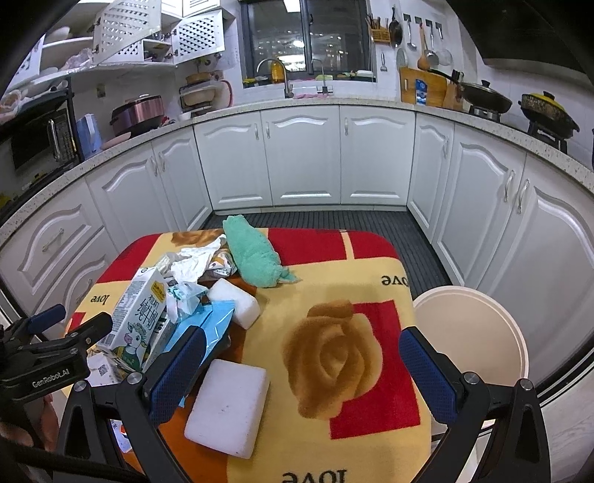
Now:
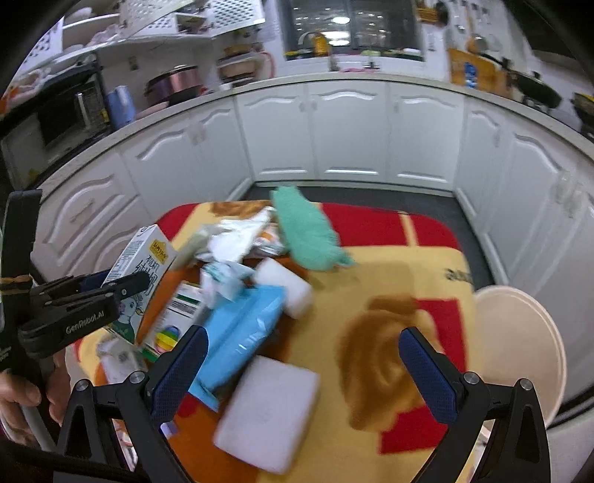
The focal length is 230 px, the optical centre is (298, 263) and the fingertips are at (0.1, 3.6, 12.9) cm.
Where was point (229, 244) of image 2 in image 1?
[187, 268]
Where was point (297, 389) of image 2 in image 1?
[250, 385]
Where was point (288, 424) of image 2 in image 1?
[246, 414]
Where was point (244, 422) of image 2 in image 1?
[209, 415]
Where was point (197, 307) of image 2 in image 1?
[163, 323]
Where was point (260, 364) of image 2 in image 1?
[218, 366]
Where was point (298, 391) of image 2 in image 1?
[250, 385]
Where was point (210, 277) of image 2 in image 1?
[173, 296]
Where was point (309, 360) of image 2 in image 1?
[259, 361]
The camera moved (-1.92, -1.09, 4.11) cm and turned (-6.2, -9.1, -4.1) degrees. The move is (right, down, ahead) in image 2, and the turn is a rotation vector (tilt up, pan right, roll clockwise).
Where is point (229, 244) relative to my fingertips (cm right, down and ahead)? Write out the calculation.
Same point in image 1: (187, 268)
Lens distortion: small
Without the rotation = (187, 268) rotated by (6.2, 9.1, 4.1) degrees = (230, 237)
Disparity in y = 237 - 244 = -7 px, too small to triangulate
Depth: about 25.0 cm
Right of the camera: about -7.8 cm
Down from the camera: about -2.2 cm
Offset = (right, down, depth) - fingertips = (-7.8, -2.2, 25.0) - (0.1, 3.6, 12.9) = (-7.9, -5.8, 12.1) cm
Between the fingers? no
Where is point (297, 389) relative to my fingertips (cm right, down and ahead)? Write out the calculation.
Same point in image 1: (250, 385)
Lens distortion: noticeable, but triangulation still works here
Without the rotation = (250, 385) rotated by (6.2, 9.1, 4.1) degrees = (281, 350)
Disparity in y = 350 - 389 = -39 px
Pixels from centre = 350 - 263 = 87 px
Depth = (focal length * move down - pixels from centre * move ahead) / disparity = (230 * (-1.09) - 87 * 4.11) / (-39) = (-250.7 - 357.57) / (-39) = -608.27 / (-39) = 15.6 cm
Right of the camera: about -0.1 cm
Down from the camera: about 9.6 cm
Offset = (right, down, depth) - fingertips = (-0.1, 9.6, 15.6) - (0.1, 3.6, 12.9) = (-0.2, 6.0, 2.7) cm
Between the fingers? no
